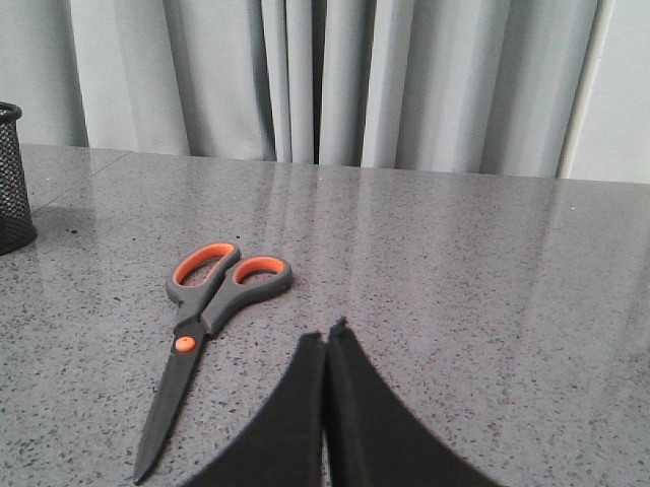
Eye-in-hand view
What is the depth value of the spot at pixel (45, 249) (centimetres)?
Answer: 37.6 centimetres
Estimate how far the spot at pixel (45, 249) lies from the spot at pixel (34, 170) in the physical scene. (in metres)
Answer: 0.216 metres
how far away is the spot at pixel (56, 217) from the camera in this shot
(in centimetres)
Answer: 43.4 centimetres
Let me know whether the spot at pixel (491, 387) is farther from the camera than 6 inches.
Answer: Yep
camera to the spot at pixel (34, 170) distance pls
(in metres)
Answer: 0.546 metres
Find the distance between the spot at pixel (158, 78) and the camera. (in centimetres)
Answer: 62.3 centimetres
